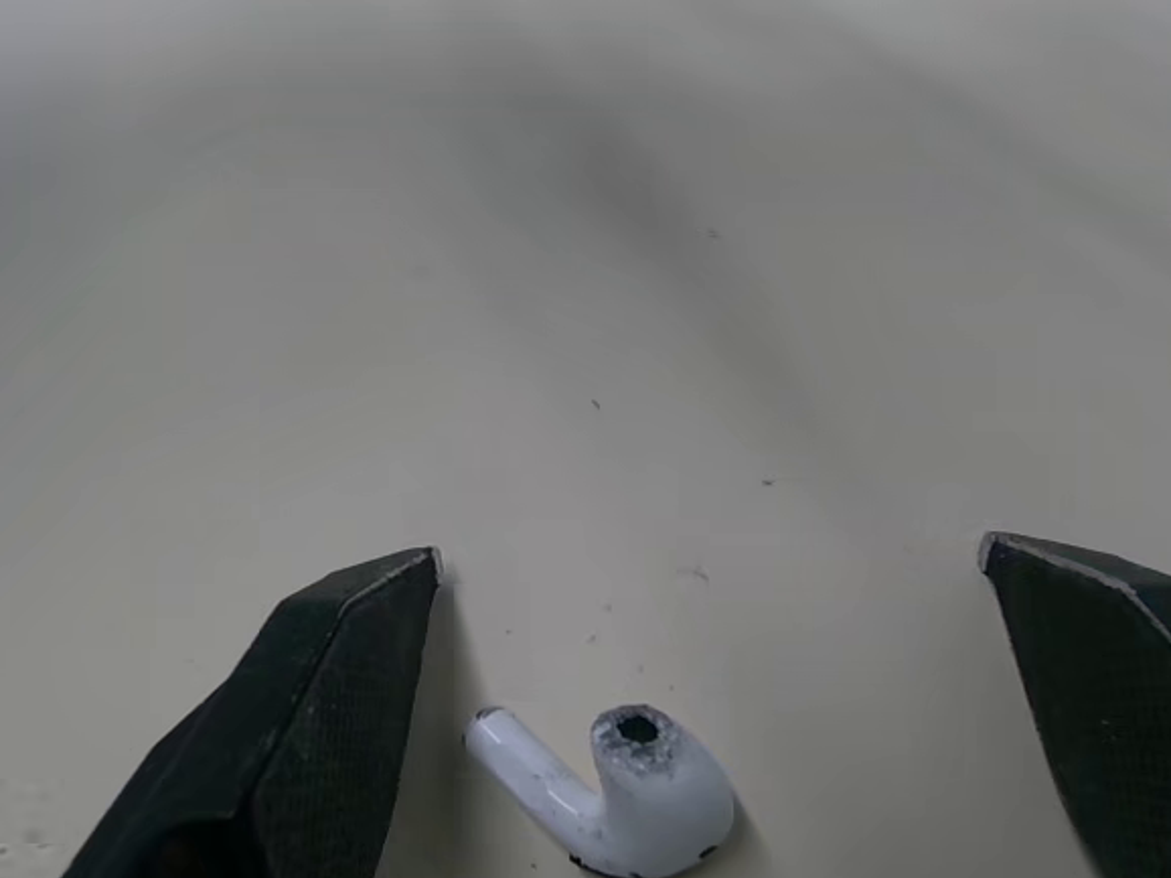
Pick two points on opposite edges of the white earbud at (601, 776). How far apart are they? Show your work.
True span ≈ 1.8 cm
Edge pixels: (546, 830), (666, 715)
Span in the image = sqrt((666 - 546)^2 + (830 - 715)^2) = 166 px
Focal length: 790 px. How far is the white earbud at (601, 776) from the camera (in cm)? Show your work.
Depth = focal length * true span / span in the image = 790 * 1.8 / 166 = 8.6 cm
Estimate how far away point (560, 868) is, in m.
0.086
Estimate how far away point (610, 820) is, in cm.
8.1
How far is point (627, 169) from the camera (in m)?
0.162
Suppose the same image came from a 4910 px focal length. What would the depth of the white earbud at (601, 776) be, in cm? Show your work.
Depth = focal length * true span / span in the image = 4910 * 1.8 / 166 = 53.2 cm
